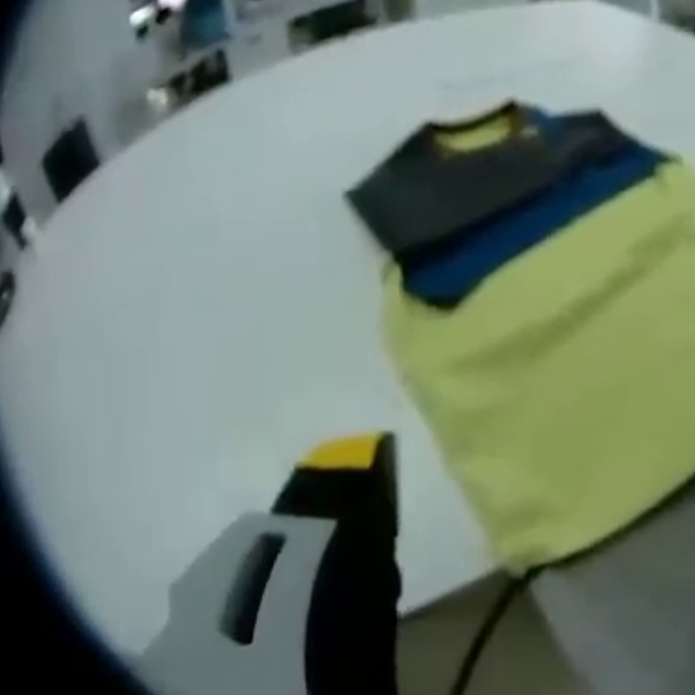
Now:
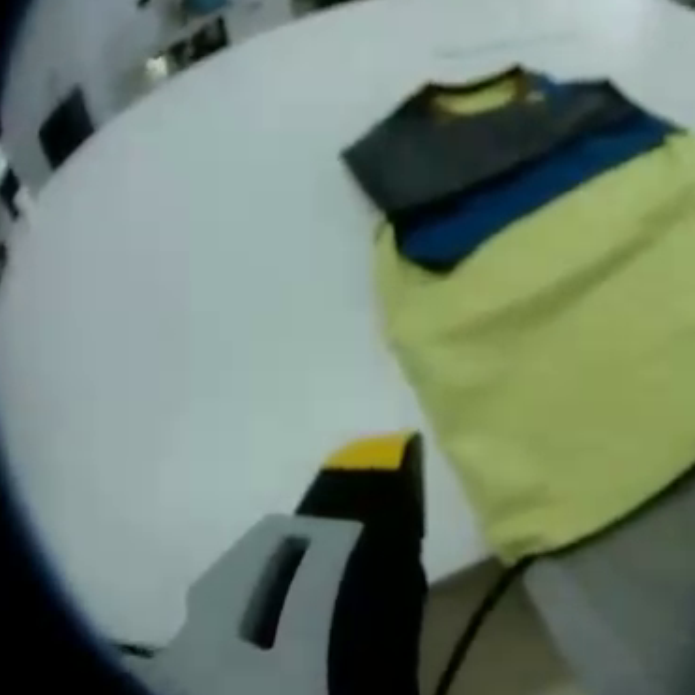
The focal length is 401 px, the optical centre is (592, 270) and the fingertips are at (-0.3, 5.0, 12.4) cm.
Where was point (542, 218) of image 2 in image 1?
[542, 251]
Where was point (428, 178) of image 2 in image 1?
[431, 217]
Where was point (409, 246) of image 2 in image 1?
[415, 284]
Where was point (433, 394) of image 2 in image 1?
[442, 419]
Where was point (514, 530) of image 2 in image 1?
[521, 542]
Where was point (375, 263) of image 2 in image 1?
[383, 301]
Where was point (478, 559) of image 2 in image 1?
[487, 571]
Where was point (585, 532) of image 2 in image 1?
[591, 542]
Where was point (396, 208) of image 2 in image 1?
[401, 248]
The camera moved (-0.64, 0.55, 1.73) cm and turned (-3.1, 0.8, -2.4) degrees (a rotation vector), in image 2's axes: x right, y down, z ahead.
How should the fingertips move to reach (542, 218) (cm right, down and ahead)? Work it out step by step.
Match in image 1: (542, 251)
Lens distortion: small
Corrected for the turn = (542, 251) rotated by (3.1, -0.8, 2.4) degrees = (537, 227)
Disparity in y = 227 - 218 = 9 px, too small to triangulate
Depth by eye ≈ 31.0 cm
Right of the camera = (x - centre x) * depth / focal length = (542 - 592) * 31.0 / 401 = -3.9 cm
Down from the camera = (y - centre y) * depth / focal length = (218 - 270) * 31.0 / 401 = -4.0 cm
Offset = (right, down, depth) - fingertips = (-3.9, -4.0, 31.0) - (-0.3, 5.0, 12.4) = (-3.6, -9.0, 18.6) cm
Between the fingers? no
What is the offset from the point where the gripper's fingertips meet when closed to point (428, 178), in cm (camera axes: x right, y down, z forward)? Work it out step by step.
Match in image 1: (431, 217)
Lens distortion: too large to triangulate
Depth by eye ≈ 30.0 cm
Right of the camera ≈ -13.4 cm
Down from the camera ≈ -7.5 cm
Offset = (right, down, depth) - fingertips = (-13.4, -7.5, 30.0) - (-0.3, 5.0, 12.4) = (-13.1, -12.5, 17.6) cm
Between the fingers? no
